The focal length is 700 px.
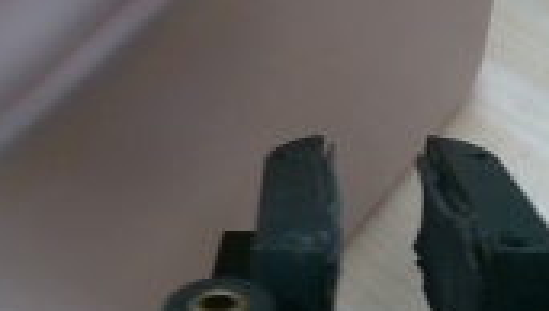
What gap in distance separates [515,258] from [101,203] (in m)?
0.047

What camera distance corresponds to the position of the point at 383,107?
0.161 metres

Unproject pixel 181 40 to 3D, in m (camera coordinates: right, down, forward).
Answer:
(-0.010, -0.012, 0.076)

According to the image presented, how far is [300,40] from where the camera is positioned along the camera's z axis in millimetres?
95

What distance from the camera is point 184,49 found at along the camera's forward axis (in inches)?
3.04

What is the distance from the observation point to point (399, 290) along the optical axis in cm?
18.8

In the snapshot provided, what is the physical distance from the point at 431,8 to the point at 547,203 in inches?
3.04

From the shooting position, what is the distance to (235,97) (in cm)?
9.0

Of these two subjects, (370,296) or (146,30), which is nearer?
(146,30)

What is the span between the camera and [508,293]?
0.074 metres

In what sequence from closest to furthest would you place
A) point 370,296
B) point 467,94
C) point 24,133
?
point 24,133 < point 370,296 < point 467,94

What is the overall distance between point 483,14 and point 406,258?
70mm

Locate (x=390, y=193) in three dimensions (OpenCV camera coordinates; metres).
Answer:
(0.034, 0.011, 0.202)

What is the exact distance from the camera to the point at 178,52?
77 millimetres

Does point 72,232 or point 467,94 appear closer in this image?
point 72,232

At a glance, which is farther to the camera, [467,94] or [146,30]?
[467,94]

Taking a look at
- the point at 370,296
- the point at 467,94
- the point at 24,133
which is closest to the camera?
the point at 24,133

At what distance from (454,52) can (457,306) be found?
0.113 m

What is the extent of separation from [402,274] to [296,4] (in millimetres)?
118

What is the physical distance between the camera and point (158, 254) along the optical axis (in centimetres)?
9.7

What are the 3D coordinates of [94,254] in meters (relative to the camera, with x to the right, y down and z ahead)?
(-0.022, 0.012, 0.087)

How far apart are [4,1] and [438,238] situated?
0.058 meters

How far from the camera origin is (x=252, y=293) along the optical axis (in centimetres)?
7.4
